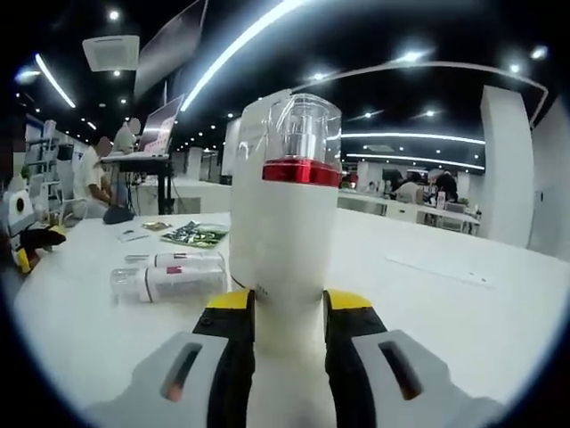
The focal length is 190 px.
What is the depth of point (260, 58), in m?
2.22
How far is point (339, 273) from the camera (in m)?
0.25
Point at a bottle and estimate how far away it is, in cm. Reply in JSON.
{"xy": [301, 173], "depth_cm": 9.1}
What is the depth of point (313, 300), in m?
0.10
